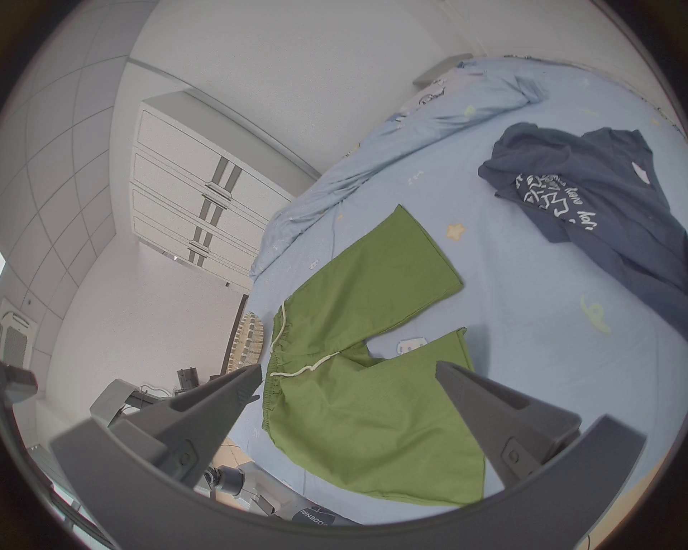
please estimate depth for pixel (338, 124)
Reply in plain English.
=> Around 49.9 inches.
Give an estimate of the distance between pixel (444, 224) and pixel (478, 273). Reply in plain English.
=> It's about 4.6 inches.
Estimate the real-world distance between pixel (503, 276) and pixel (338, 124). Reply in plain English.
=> I'd say 65.6 inches.
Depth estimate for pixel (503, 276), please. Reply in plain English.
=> 7.4 inches from the camera.
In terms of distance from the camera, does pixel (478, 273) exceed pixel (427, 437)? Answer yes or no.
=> yes
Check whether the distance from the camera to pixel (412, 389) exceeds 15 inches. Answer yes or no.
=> no
